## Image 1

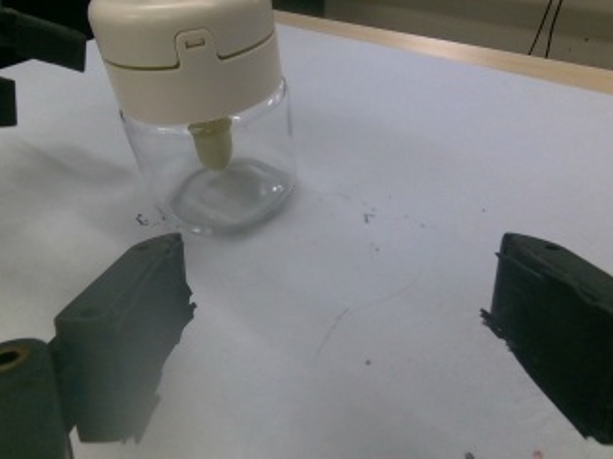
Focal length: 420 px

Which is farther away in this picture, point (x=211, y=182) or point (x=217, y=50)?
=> point (x=211, y=182)
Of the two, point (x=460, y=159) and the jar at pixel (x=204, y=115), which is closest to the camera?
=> jar at pixel (x=204, y=115)
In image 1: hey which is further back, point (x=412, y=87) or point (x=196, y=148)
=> point (x=412, y=87)
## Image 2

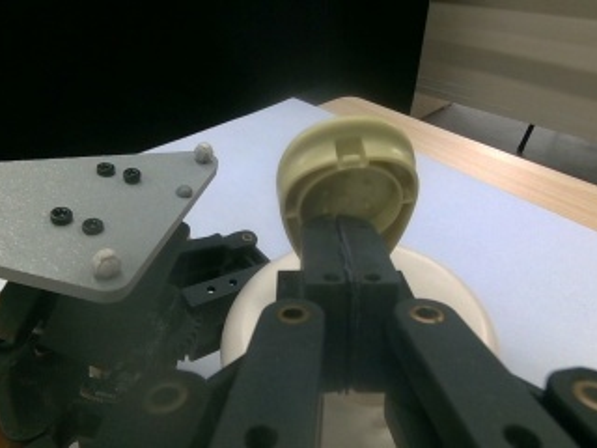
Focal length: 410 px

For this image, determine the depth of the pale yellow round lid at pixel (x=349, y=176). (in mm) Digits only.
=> 99
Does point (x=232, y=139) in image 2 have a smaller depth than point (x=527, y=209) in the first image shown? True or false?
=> false
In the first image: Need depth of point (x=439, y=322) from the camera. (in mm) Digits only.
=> 176
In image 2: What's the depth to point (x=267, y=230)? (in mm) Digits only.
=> 329
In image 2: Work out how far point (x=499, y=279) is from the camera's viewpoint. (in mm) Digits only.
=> 271
